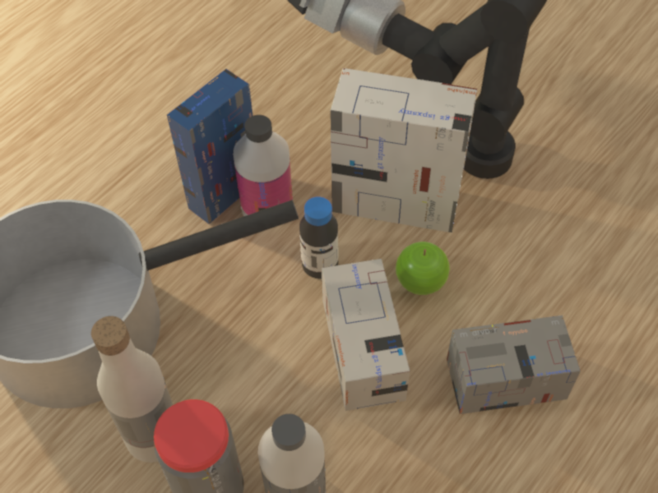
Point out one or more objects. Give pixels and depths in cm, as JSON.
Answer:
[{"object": "bottle", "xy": [292, 457], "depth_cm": 83.4}]

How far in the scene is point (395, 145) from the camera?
1025 mm

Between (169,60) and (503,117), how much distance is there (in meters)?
0.49

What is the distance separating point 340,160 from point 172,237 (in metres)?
0.23

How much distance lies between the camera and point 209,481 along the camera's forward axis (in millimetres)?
852

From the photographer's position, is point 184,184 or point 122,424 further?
point 184,184

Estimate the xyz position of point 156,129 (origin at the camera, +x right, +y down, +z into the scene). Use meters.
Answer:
(-0.227, -0.154, 1.234)

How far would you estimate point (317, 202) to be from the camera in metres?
1.02

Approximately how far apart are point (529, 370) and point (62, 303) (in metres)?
0.53

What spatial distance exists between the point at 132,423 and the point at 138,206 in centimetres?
35.1

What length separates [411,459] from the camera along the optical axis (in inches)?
38.48

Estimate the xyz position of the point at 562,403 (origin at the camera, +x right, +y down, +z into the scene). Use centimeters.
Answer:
(25.2, 17.0, 101.0)

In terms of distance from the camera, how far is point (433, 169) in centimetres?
104.5

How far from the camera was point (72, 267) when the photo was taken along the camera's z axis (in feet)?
3.64

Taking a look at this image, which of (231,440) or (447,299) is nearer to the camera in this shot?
(231,440)

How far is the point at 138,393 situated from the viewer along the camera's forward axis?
85.9 centimetres

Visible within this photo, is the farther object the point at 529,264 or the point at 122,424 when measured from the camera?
the point at 529,264

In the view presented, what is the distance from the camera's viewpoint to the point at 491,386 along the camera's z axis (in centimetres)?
95.5
